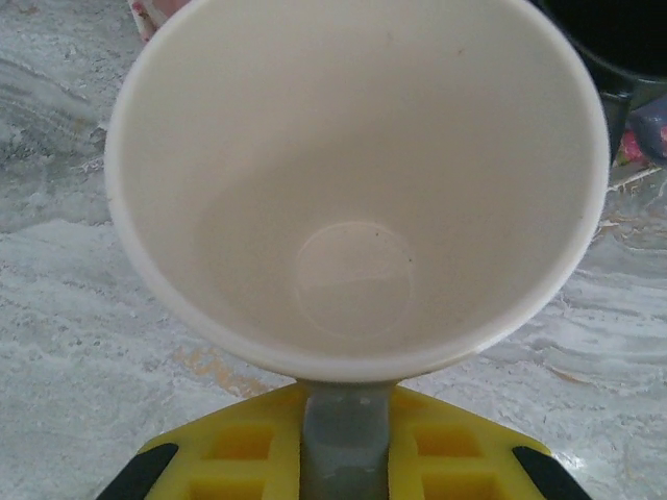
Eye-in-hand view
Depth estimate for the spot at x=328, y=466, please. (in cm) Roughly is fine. 7
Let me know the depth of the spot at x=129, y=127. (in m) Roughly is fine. 0.07
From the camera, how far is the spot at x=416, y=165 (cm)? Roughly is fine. 11
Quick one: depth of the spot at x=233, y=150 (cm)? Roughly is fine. 10
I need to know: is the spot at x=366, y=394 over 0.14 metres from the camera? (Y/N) N.
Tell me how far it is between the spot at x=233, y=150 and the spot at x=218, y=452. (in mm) 65
